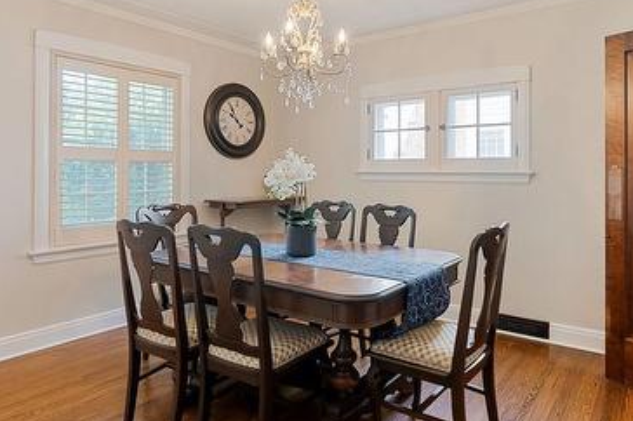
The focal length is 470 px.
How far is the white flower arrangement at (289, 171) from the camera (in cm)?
251.4
